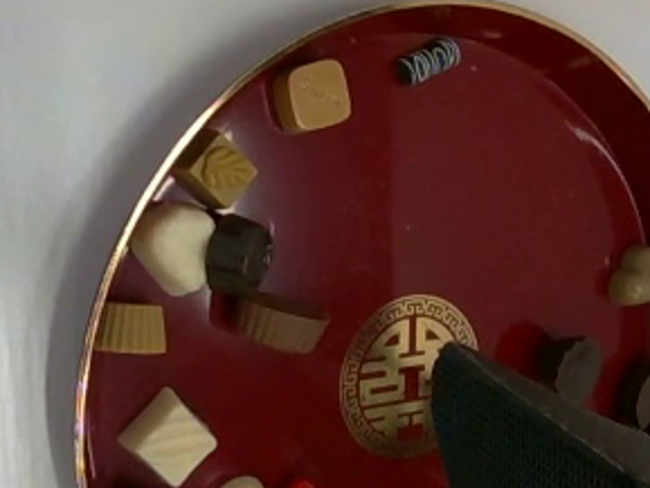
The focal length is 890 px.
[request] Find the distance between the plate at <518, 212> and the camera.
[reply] ~39.7 centimeters
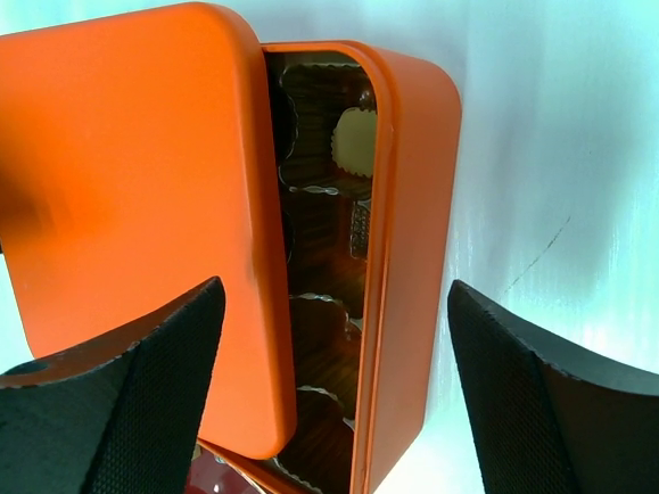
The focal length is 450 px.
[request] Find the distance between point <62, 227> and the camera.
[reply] ~21.5 centimeters
